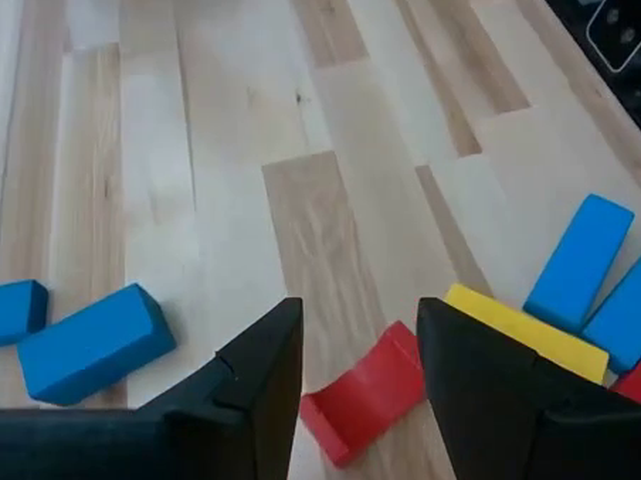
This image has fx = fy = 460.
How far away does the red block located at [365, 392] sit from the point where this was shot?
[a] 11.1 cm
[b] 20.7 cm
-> [b] 20.7 cm
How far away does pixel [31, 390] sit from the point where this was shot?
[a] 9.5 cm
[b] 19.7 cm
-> [b] 19.7 cm
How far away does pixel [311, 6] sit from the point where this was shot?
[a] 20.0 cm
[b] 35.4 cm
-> [b] 35.4 cm
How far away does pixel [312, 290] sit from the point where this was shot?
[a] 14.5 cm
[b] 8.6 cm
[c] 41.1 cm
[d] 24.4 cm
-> [d] 24.4 cm
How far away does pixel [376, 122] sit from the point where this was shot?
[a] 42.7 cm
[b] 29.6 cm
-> [b] 29.6 cm
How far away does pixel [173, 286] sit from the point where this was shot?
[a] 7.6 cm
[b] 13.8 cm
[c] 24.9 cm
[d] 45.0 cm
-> [c] 24.9 cm
